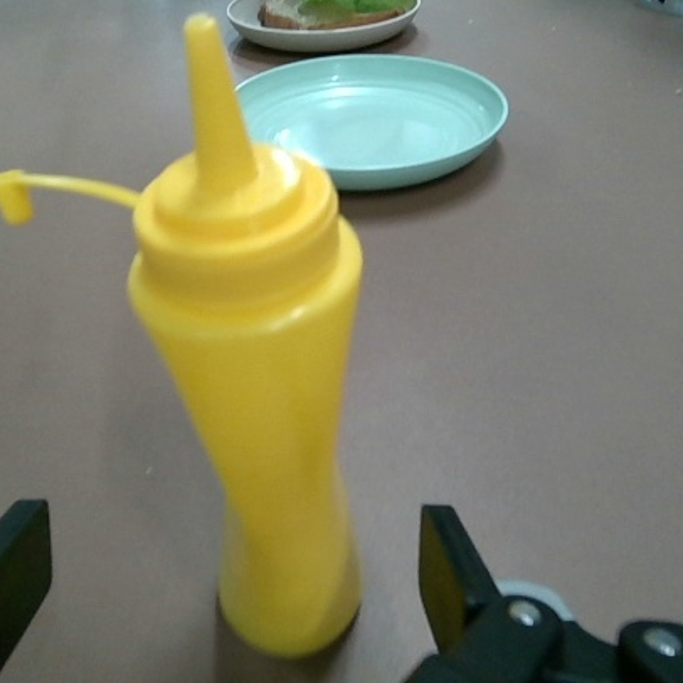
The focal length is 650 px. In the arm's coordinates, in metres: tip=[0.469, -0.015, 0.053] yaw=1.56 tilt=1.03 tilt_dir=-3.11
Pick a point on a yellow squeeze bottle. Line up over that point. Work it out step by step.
Yellow squeeze bottle: at (246, 364)
Spot straight below the gripper: (240, 518)
Offset right in the picture ≈ 0.008 m
Offset up in the picture ≈ -0.003 m
Picture right, in the arm's axes = (cos(yaw), sin(yaw)) = (cos(1.56), sin(1.56)) = (0.011, 1.000)
Picture up, in the arm's axes = (-sin(yaw), cos(yaw)) = (-1.000, 0.011)
Move = offset right * picture right + offset up * picture up = 0.008 * (0.011, 1.000) + (-0.003) * (-1.000, 0.011) = (0.003, 0.008) m
Target = tip + move = (0.469, -0.015) + (0.003, 0.008) = (0.472, -0.007) m
Distance to move = sqrt(0.003^2 + 0.008^2) = 0.009 m
Lined up before moving (within 0.02 m)? 0.009 < 0.02, so yes
